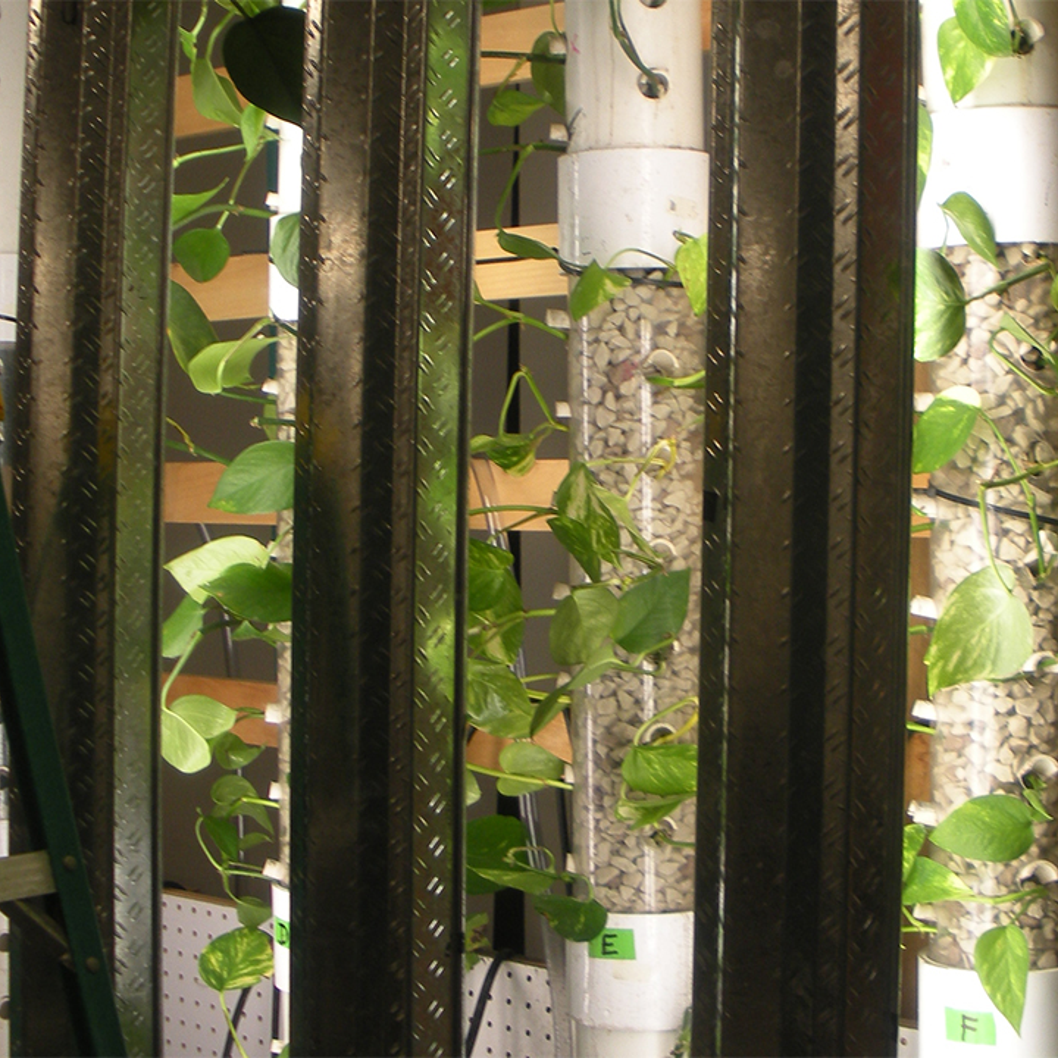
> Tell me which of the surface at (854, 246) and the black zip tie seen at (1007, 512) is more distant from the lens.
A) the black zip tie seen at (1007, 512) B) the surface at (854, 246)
A)
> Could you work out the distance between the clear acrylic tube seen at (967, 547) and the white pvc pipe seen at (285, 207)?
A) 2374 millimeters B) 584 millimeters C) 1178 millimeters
B)
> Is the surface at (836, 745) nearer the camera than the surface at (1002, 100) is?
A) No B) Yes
B)
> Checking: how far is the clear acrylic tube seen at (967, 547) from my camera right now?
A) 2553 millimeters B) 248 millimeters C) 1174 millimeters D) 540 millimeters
C)
